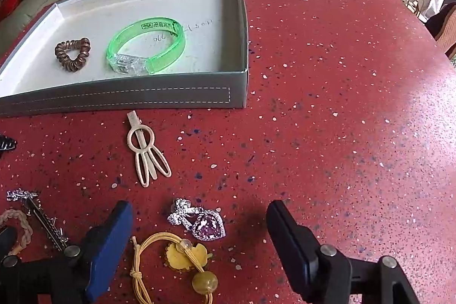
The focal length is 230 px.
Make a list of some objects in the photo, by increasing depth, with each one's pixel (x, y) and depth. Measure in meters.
beige hair clip: [146, 164], 0.148 m
green plastic bracelet: [121, 63], 0.182 m
brown spiral hair tie: [83, 44], 0.195 m

